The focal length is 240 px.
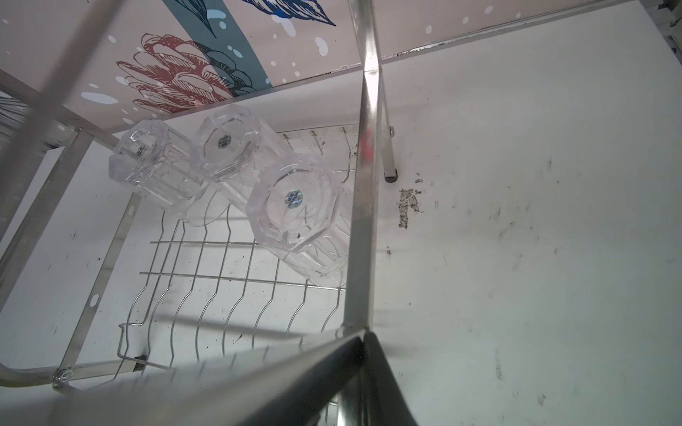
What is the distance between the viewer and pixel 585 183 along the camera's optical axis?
9.22 inches

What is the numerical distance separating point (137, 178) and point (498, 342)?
359 mm

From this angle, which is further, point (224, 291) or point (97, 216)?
point (97, 216)

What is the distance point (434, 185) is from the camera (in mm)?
276

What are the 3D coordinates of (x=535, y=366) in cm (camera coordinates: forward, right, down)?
(19.9, 16.3, 12.3)

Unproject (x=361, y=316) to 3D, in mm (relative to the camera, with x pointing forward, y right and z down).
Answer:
(109, 10, 46)

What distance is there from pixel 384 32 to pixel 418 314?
1.214 ft

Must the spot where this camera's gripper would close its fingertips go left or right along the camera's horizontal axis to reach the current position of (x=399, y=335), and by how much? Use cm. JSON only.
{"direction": "right", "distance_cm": 6.0}

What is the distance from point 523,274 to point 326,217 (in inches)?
7.99

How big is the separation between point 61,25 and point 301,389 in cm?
61.1

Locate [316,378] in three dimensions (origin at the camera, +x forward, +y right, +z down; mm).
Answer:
(64, -6, 42)

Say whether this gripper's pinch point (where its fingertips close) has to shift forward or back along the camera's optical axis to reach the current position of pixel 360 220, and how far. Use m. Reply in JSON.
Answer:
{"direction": "forward", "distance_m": 0.031}

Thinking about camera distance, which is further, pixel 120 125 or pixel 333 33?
pixel 120 125

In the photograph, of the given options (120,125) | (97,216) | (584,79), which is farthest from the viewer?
(120,125)

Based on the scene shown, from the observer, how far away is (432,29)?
356mm

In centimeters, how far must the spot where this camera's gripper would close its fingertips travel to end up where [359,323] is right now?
1.7

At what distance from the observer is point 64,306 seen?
37.9 cm

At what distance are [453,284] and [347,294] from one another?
167mm

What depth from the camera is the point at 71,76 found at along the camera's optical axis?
0.447m

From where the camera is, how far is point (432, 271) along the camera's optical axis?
0.807 feet

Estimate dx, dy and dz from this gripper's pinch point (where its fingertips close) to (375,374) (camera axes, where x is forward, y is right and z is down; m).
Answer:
(-0.024, 0.012, -0.005)

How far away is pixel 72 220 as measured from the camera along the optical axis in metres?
0.451

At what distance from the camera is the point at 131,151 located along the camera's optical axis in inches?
8.90

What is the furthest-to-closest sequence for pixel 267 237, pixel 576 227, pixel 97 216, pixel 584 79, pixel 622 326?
pixel 97 216
pixel 584 79
pixel 576 227
pixel 622 326
pixel 267 237

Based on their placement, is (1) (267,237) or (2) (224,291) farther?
(2) (224,291)

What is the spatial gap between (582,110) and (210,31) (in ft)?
1.658

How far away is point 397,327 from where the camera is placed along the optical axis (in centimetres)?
23.8
